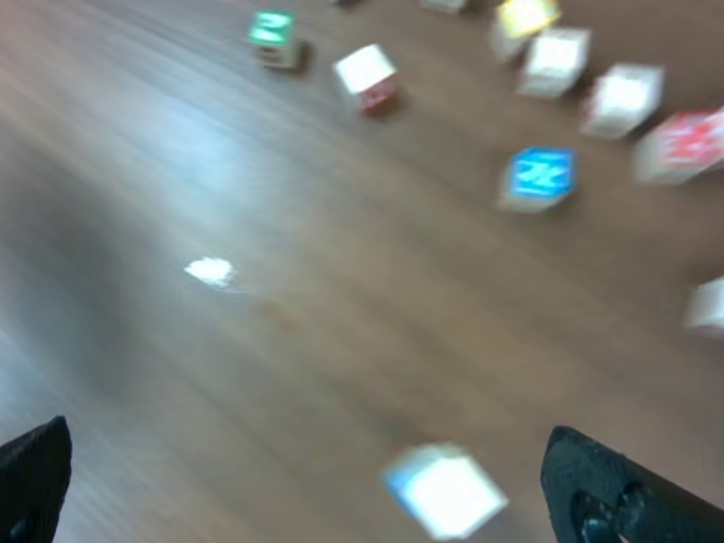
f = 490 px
Query: If your gaze crosses the photo side to side and lands on the pale wooden red-bordered cube @ 364,70 earlier than the pale wooden alphabet-cube tower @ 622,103, which edge is it heading toward, right or left?
Result: right
Query: Mirror the photo across its vertical centre line. From the pale wooden alphabet-cube tower, which way is the pale wooden red-bordered cube @ 364,70 now, left or right?
Result: right
Query: Imagine arms parked at each side of the frame. Which arm, left or right, would need to stretch less to reach the blue-faced wooden cube @ 539,178?
Result: right
